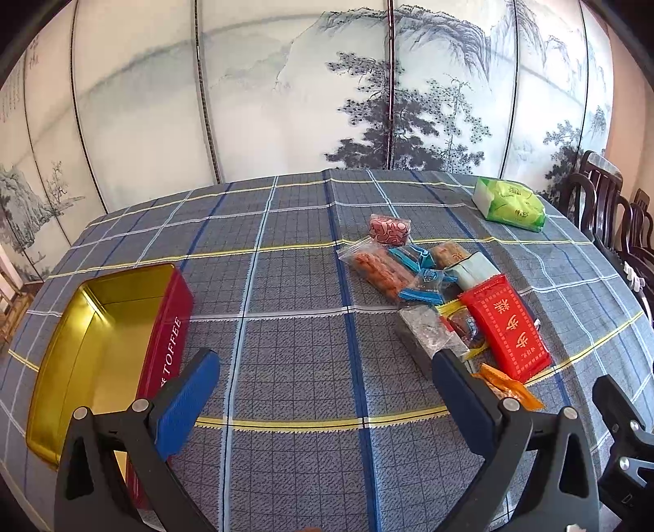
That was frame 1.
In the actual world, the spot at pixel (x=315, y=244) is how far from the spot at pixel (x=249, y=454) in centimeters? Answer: 25.5 centimeters
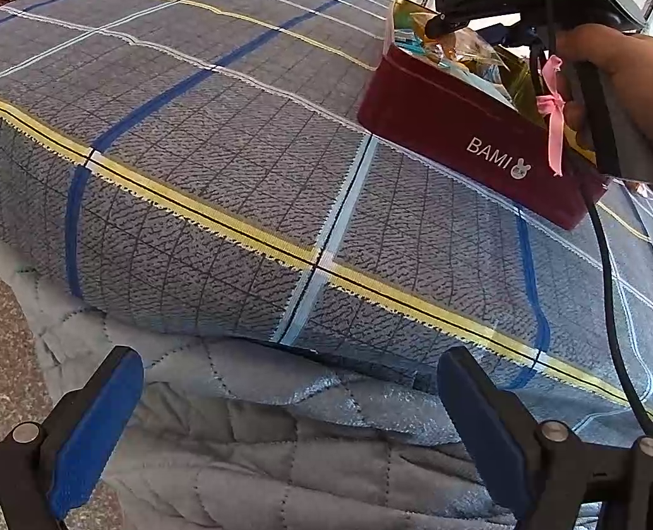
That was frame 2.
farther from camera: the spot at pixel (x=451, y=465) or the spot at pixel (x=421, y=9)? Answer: The spot at pixel (x=421, y=9)
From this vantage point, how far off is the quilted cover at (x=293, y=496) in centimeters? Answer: 14.7 centimeters
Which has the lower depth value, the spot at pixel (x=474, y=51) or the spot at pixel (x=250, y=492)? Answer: The spot at pixel (x=250, y=492)
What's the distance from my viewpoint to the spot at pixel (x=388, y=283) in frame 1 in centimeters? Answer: 24.8 centimeters
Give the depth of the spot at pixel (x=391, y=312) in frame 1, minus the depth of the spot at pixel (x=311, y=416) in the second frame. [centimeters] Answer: 7.3 centimeters
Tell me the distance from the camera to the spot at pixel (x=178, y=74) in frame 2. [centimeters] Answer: 19.2 centimeters
